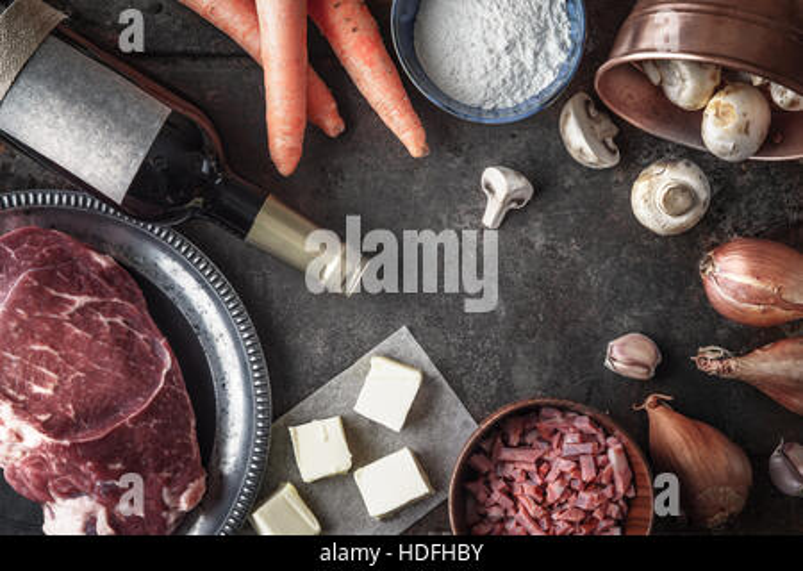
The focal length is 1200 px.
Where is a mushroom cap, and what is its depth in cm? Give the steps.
Location: (736, 122)
Opposite edges: (723, 157), (750, 86)
Apparent size = sqrt((750 - 723)^2 + (157 - 86)^2) = 76 px
Physical size ≈ 4.5 cm
Distance from the camera = focal length * physical size / apparent size = 1200 * 4.5 / 76 = 71.1 cm
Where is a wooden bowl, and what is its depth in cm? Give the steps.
Location: (529, 405)
Opposite edges: (461, 455), (650, 473)
Apparent size = sqrt((650 - 461)^2 + (473 - 455)^2) = 190 px
Physical size ≈ 11.6 cm
Distance from the camera = focal length * physical size / apparent size = 1200 * 11.6 / 190 = 73.3 cm
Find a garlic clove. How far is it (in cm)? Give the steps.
Location: (634, 357)
Opposite edges: (607, 354), (661, 359)
Apparent size = sqrt((661 - 607)^2 + (359 - 354)^2) = 54 px
Physical size ≈ 3.5 cm
Distance from the camera = focal length * physical size / apparent size = 1200 * 3.5 / 54 = 77.8 cm
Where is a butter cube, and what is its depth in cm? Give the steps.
Location: (393, 484)
Opposite edges: (363, 496), (423, 471)
Apparent size = sqrt((423 - 363)^2 + (496 - 471)^2) = 65 px
Physical size ≈ 4.2 cm
Distance from the camera = focal length * physical size / apparent size = 1200 * 4.2 / 65 = 77.5 cm
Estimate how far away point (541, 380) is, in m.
0.790
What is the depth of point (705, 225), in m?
0.787
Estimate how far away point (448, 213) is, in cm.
79.5
